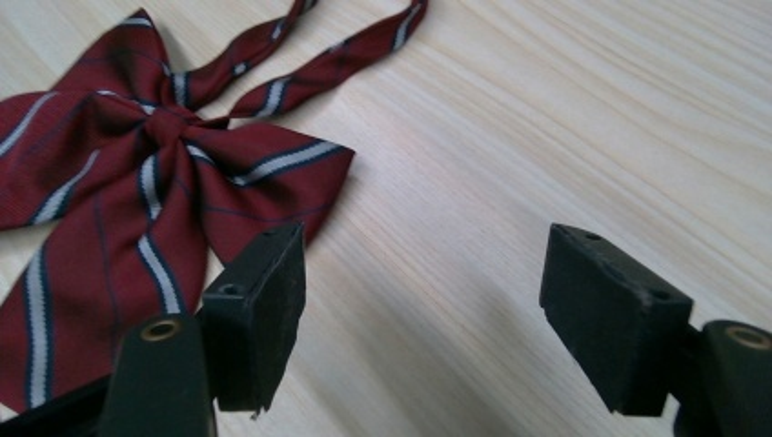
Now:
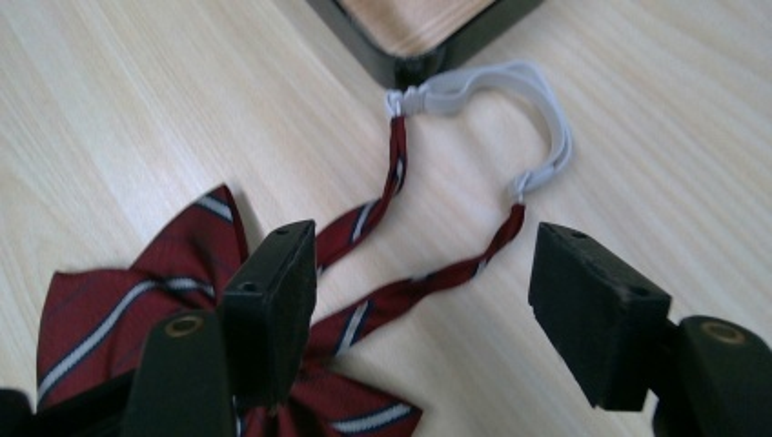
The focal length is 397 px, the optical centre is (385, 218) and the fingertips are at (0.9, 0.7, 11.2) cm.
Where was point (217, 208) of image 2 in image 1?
[135, 25]
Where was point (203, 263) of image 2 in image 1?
[122, 76]
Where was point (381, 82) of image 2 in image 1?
out of view
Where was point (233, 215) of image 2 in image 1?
[153, 30]
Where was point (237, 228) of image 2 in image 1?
[157, 41]
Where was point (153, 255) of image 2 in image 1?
[72, 77]
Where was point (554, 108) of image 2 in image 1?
out of view
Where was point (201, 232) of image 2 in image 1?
[120, 48]
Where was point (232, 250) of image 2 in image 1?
[152, 61]
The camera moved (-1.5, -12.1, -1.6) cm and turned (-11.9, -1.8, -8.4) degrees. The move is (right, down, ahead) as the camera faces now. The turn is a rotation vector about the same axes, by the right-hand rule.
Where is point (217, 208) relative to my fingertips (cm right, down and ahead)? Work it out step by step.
In image 1: (135, 25)
Lens distortion: small
Corrected for the turn = (135, 25) rotated by (11.9, 1.8, 8.4) degrees = (158, -125)
Shift in y = -125 − 208 = -333 px
Pixels from centre = -125 − 218 = -343 px
Depth = (focal length × move down − pixels from centre × move ahead) ÷ shift = (397 × (-12.1) − (-343) × (-1.6)) ÷ (-333) = (-4803.7 − 548.8) ÷ (-333) = -5352.5 ÷ (-333) = 16.1 cm
Right of the camera = (x − centre x) × depth ÷ focal length = (217 − 385) × 16.1 ÷ 397 = -6.8 cm
Down from the camera = (y − centre y) × depth ÷ focal length = (208 − 218) × 16.1 ÷ 397 = -0.4 cm
From the fingertips = (right, down, depth) − fingertips = (-6.8, -0.4, 16.1) − (0.9, 0.7, 11.2) = (-7.7, -1.1, 4.9) cm
Is that point where the fingertips would close? no
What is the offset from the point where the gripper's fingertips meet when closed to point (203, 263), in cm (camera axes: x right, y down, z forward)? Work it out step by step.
In image 1: (122, 76)
Lens distortion: small
Corrected for the turn = (122, 76) rotated by (11.9, 1.8, 8.4) degrees = (143, -63)
Shift in y = -63 − 263 = -326 px
Pixels from centre = -63 − 218 = -281 px
Depth = (focal length × move down − pixels from centre × move ahead) ÷ shift = (397 × (-12.1) − (-281) × (-1.6)) ÷ (-326) = (-4803.7 − 449.6) ÷ (-326) = -5253.3 ÷ (-326) = 16.1 cm
Right of the camera = (x − centre x) × depth ÷ focal length = (203 − 385) × 16.1 ÷ 397 = -7.4 cm
Down from the camera = (y − centre y) × depth ÷ focal length = (263 − 218) × 16.1 ÷ 397 = 1.8 cm
From the fingertips = (right, down, depth) − fingertips = (-7.4, 1.8, 16.1) − (0.9, 0.7, 11.2) = (-8.3, 1.1, 4.9) cm
Is that point where the fingertips would close? no
